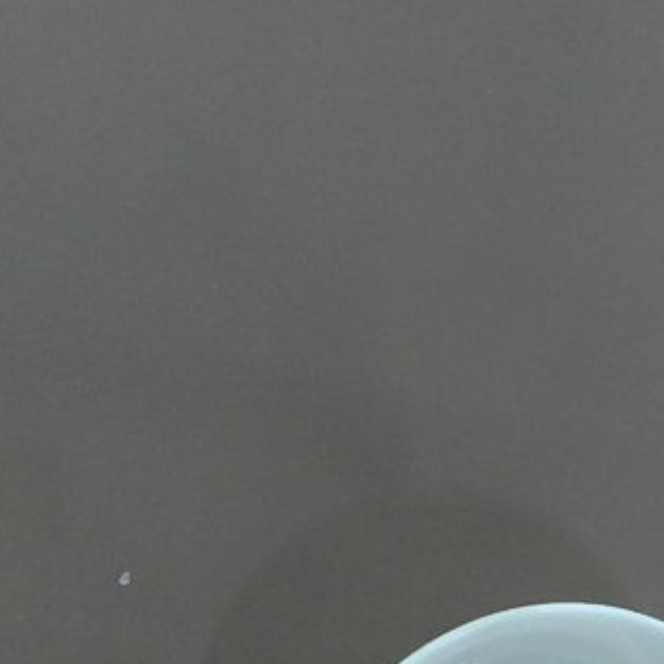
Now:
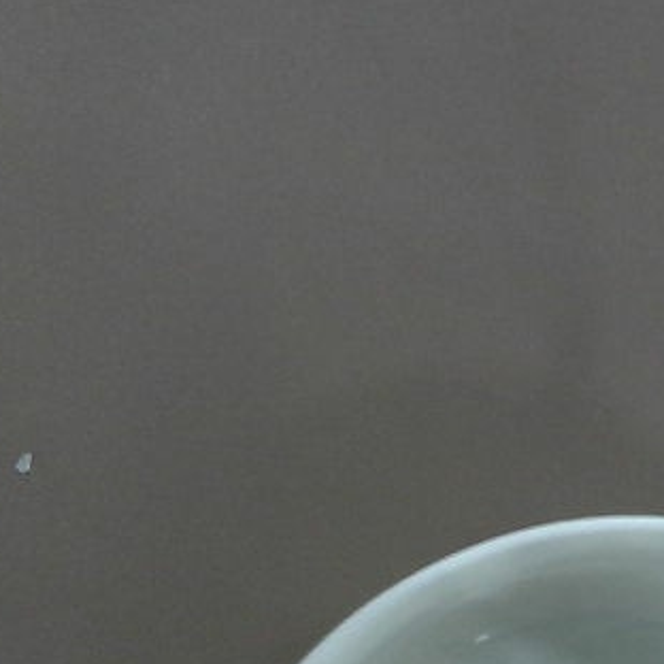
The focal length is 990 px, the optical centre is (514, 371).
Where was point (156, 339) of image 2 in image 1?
[216, 475]
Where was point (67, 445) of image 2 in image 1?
[154, 555]
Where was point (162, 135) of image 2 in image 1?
[215, 326]
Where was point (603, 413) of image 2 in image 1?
[532, 519]
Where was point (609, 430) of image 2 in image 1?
[537, 530]
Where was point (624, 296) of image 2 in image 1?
[545, 436]
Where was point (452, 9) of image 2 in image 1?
[421, 230]
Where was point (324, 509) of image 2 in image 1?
[340, 593]
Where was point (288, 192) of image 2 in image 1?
[308, 366]
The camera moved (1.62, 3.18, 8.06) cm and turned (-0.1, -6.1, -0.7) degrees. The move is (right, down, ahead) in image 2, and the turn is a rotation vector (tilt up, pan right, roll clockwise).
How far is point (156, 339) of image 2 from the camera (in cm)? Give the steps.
Same point in image 1: (216, 475)
Lens distortion: small
With the camera's turn undone = (216, 475) rotated by (0.1, 6.1, 0.7) degrees = (327, 468)
Disparity in x = 327 - 156 = 171 px
Pixels from centre = 327 - 514 = -187 px
Depth = (focal length * move right - pixels from centre * move ahead) / disparity = (990 * 1.62 - (-187) * 8.06) / 171 = (1603.8 - (-1507.22)) / 171 = 3111.02 / 171 = 18.2 cm
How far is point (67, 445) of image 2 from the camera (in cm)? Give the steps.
Same point in image 1: (154, 555)
Lens distortion: small
With the camera's turn undone = (154, 555) rotated by (0.1, 6.1, 0.7) degrees = (267, 544)
Disparity in x = 267 - 67 = 200 px
Pixels from centre = 267 - 514 = -247 px
Depth = (focal length * move right - pixels from centre * move ahead) / disparity = (990 * 1.62 - (-247) * 8.06) / 200 = (1603.8 - (-1990.82)) / 200 = 3594.62 / 200 = 18.0 cm
